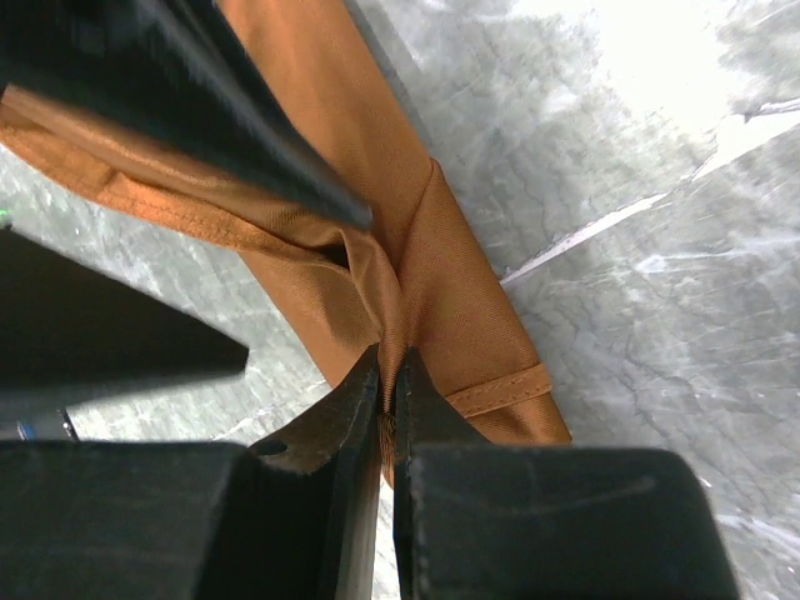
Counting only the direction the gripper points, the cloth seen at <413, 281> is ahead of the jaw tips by 0.023 m.
